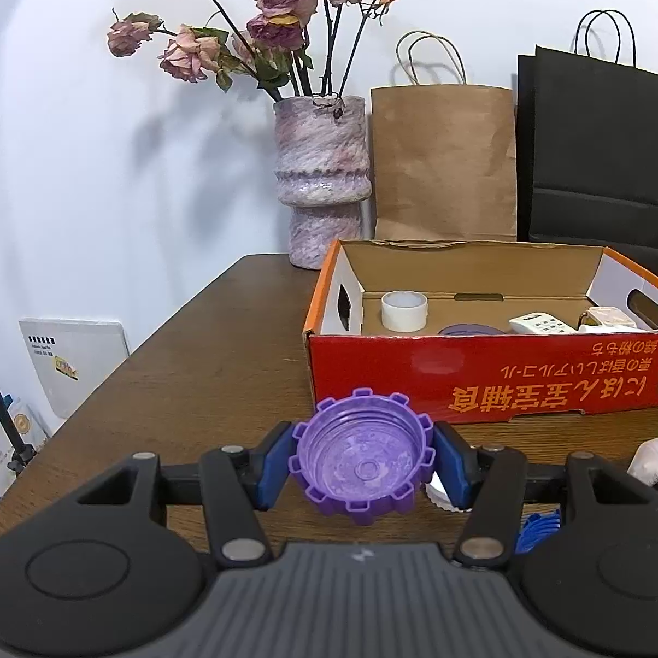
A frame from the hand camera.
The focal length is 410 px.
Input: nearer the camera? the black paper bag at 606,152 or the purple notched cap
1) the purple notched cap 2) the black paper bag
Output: 1
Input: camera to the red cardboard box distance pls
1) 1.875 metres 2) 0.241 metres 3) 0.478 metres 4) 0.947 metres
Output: 2
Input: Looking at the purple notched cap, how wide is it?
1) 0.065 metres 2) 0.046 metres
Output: 2
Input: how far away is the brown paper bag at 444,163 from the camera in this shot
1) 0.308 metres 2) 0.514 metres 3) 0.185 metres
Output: 2
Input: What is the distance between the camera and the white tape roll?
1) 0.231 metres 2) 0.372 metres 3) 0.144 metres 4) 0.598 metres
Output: 2
